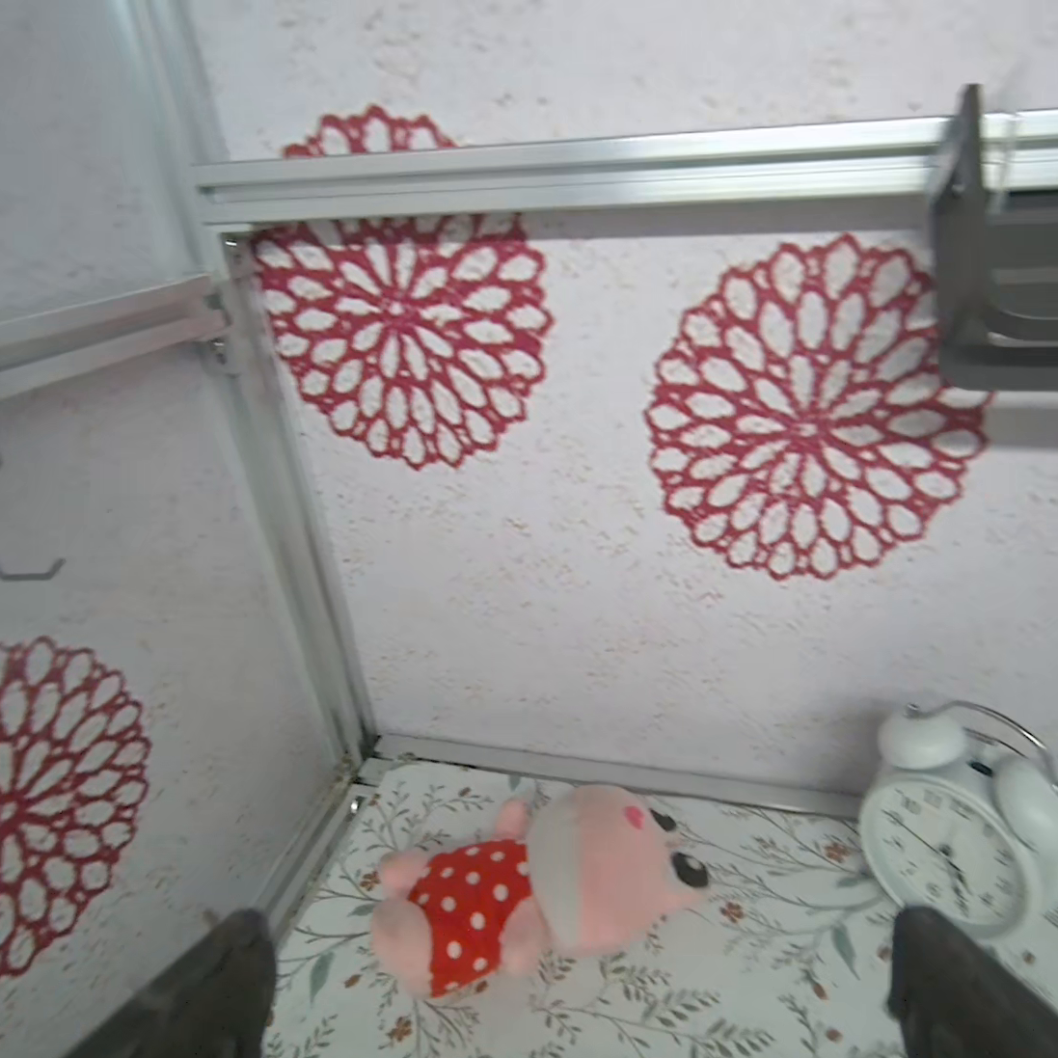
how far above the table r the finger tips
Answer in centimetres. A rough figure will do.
~32 centimetres

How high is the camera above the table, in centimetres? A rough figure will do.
~42 centimetres

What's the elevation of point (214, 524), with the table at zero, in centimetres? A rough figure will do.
~22 centimetres

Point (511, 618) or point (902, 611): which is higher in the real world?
point (902, 611)

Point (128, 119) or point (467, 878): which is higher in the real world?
point (128, 119)

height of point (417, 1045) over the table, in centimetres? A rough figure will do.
~0 centimetres

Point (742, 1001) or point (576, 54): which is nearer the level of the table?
point (742, 1001)

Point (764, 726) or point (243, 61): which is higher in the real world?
point (243, 61)

